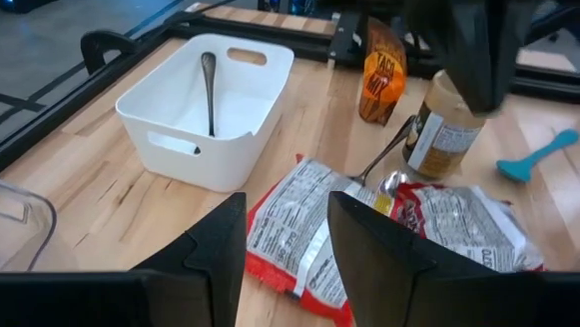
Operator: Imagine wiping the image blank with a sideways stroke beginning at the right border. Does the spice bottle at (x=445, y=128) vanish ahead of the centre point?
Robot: yes
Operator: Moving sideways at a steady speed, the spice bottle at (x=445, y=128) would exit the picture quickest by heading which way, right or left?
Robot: right
